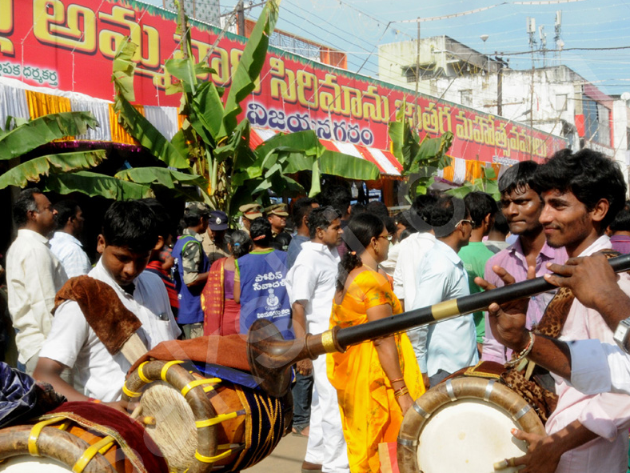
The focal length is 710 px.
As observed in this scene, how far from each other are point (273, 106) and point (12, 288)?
8141mm

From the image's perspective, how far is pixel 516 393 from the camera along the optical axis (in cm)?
226

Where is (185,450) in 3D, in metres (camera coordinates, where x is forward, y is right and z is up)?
(2.38, -0.43, -0.72)

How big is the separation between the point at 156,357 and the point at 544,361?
1.29 meters

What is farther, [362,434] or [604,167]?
[362,434]

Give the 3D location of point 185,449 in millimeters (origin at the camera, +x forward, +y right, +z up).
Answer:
(2376, -433, -715)

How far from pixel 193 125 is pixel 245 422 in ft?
23.2

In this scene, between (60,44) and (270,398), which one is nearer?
(270,398)

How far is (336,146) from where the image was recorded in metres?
13.5

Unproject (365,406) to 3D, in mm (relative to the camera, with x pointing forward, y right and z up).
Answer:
(4113, 298, -997)

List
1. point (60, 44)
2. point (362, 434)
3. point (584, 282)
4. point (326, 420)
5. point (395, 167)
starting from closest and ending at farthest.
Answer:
point (584, 282)
point (362, 434)
point (326, 420)
point (60, 44)
point (395, 167)

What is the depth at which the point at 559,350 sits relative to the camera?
2032 millimetres

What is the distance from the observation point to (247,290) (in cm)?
555

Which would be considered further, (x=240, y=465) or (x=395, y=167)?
(x=395, y=167)

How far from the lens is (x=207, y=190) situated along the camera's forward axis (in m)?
9.20

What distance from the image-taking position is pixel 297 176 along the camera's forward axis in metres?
12.3

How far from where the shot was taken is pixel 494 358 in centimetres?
305

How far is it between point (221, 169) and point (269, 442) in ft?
22.9

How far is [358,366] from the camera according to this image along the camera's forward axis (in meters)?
4.16

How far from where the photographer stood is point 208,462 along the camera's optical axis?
2.33m

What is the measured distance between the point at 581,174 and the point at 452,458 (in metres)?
1.07

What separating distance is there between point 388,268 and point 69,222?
142 inches

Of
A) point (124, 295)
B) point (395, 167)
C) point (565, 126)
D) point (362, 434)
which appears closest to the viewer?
point (124, 295)
